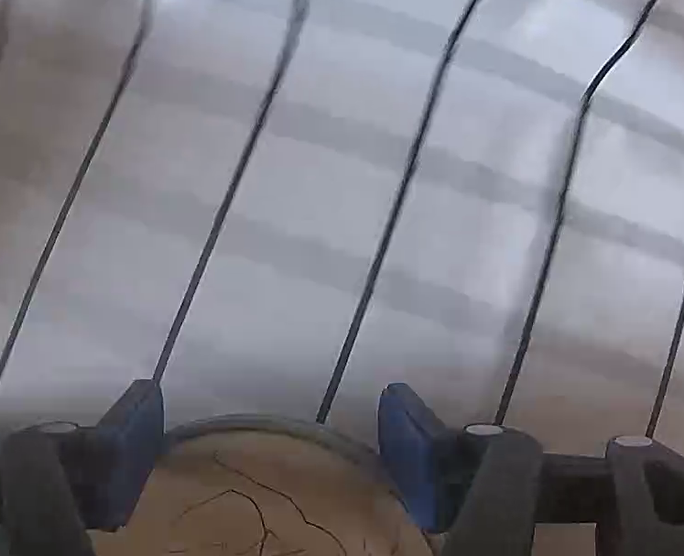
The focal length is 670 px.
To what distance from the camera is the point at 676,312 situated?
0.20m

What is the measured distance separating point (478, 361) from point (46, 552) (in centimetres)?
15.2

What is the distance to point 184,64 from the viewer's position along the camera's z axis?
21.5 cm

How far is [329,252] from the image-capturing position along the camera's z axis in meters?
0.20

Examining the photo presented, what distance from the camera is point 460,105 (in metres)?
0.21

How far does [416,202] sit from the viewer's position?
20.7 cm

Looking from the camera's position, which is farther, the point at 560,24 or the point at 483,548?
the point at 560,24

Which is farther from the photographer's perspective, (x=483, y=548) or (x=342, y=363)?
(x=342, y=363)

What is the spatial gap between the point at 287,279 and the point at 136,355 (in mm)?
50

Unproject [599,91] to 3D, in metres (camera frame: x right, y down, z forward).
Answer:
(0.087, -0.060, 0.212)

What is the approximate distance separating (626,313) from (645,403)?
28 millimetres

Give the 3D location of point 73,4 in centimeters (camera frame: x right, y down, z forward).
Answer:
(-9.1, -9.4, 20.9)

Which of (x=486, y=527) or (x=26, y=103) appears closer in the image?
(x=486, y=527)

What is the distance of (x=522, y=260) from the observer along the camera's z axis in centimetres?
20.3

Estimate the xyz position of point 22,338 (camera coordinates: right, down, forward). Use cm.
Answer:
(-9.7, 2.0, 19.5)

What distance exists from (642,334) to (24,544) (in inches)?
7.20

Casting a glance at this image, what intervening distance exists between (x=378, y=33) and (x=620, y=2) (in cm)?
8.0

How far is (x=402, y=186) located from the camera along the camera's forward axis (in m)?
0.21

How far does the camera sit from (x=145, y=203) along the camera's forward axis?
206 millimetres

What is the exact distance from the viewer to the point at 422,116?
8.37 inches
